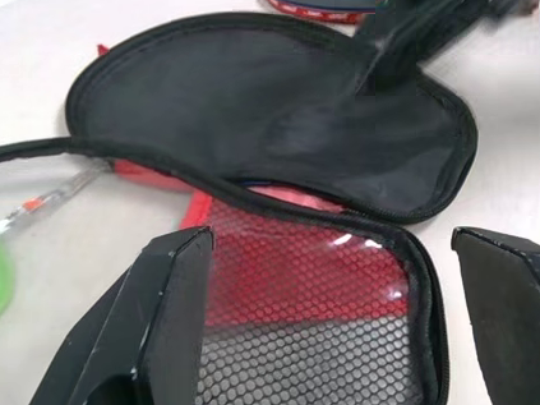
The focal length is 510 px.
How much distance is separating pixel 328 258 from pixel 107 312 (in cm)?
15.6

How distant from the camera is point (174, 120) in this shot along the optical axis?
299 millimetres

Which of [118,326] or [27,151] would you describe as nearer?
[118,326]

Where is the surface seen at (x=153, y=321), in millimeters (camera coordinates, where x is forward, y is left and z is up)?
(68, 15, -16)

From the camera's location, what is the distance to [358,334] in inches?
7.36

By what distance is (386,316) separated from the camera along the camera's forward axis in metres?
0.193

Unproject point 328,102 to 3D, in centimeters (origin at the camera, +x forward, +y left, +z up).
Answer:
(30.1, -3.5, 5.9)

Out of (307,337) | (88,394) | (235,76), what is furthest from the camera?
(235,76)

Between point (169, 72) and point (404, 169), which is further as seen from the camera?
point (169, 72)

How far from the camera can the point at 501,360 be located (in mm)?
81

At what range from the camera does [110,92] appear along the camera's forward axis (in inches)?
12.96

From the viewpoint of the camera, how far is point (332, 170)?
0.259 m

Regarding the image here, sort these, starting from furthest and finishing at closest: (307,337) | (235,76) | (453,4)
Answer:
(235,76), (453,4), (307,337)

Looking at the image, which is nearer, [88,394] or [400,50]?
[88,394]

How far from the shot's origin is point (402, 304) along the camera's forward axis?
0.643 ft

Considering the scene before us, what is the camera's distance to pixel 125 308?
70 millimetres

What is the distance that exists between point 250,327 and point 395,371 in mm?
55

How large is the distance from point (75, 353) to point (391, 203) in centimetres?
19.5

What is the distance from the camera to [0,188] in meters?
0.268

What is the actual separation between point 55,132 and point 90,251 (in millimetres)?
108

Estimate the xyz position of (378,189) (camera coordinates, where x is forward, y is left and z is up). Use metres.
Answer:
(0.249, -0.053, 0.006)

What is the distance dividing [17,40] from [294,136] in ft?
0.902

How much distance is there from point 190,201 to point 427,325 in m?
0.126
